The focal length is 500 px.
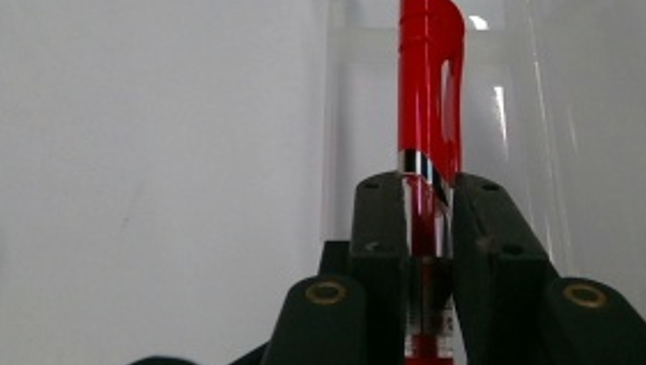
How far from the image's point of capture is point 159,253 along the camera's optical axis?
17.0cm

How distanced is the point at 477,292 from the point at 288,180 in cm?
10.7

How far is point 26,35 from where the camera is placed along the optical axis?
20.0cm

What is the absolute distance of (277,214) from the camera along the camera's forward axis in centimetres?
17.1

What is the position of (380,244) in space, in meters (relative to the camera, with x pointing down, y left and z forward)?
(0.009, -0.009, 0.076)

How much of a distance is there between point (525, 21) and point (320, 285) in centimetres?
15.9

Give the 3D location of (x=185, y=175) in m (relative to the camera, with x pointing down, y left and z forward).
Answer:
(-0.002, 0.047, 0.178)

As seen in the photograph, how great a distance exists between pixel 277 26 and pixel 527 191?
112mm

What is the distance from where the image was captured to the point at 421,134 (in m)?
0.104

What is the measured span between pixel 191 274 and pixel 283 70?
0.262 feet

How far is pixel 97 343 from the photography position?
162 millimetres

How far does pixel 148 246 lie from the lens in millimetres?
171

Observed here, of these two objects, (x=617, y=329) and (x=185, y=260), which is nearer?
(x=617, y=329)

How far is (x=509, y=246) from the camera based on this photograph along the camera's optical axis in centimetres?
7.2

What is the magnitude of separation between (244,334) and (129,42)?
0.117m

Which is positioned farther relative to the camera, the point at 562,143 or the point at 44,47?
the point at 44,47

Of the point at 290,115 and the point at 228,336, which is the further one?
the point at 290,115

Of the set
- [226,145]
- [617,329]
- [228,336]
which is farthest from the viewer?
[226,145]

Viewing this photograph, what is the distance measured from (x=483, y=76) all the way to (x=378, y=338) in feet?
0.444

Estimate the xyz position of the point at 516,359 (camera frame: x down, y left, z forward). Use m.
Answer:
(0.026, -0.028, 0.071)

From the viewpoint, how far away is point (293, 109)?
0.602 feet

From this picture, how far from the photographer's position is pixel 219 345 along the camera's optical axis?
0.522 ft

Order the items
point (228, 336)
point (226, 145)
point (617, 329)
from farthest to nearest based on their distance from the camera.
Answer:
point (226, 145)
point (228, 336)
point (617, 329)
